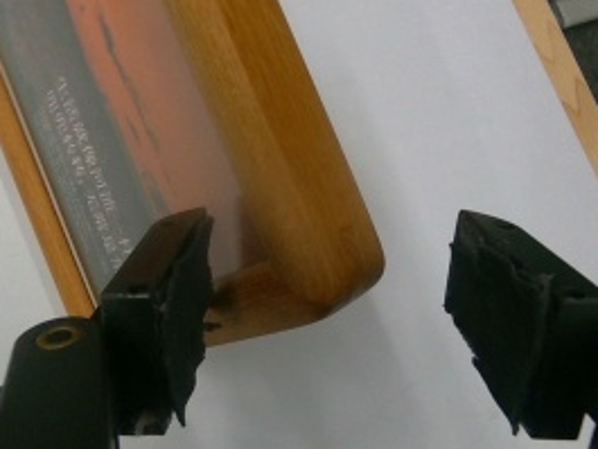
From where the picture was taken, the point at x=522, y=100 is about 27.0 centimetres away.
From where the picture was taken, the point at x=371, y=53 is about 24.0 centimetres away.
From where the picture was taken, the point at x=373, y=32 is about 24.3 centimetres away.
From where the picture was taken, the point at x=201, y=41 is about 7.7 centimetres away.
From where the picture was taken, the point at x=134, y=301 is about 6.7 centimetres away.
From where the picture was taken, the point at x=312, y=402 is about 20.1 centimetres away.
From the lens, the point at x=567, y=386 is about 7.3 centimetres away.
